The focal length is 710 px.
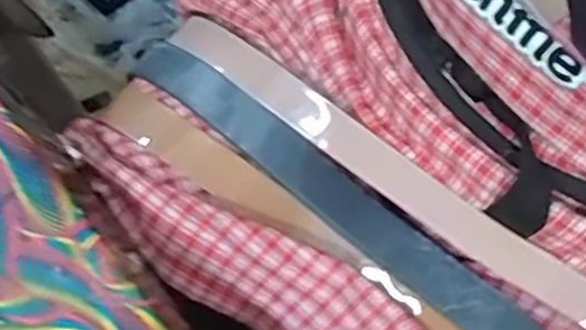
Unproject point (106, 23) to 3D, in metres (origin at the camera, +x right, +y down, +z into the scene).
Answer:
(-0.280, -0.215, 1.152)

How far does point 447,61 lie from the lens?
31.2 cm

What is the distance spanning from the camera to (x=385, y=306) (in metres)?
0.345

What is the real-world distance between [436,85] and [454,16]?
0.047 m

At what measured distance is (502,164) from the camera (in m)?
0.314

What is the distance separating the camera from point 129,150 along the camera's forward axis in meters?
0.391

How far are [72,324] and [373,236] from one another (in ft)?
0.478

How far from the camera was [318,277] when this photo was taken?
36.3 cm

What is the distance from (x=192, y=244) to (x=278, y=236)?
4.5 centimetres

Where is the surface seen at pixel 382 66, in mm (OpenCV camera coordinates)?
(44, -47, 341)

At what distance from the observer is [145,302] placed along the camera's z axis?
0.308 m

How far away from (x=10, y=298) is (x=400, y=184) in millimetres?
241

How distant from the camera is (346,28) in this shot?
1.183ft

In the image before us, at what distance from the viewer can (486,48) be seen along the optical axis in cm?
27.1

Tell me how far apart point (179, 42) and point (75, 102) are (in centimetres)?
70.4

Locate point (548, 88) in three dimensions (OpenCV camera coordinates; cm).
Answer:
(9.5, -2.9, 25.4)

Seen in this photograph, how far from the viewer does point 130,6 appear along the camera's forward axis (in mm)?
1147

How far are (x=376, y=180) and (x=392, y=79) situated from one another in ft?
0.452
